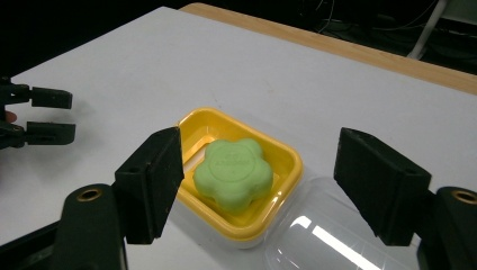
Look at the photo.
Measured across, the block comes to six centimetres.
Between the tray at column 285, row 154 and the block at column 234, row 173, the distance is five centimetres.
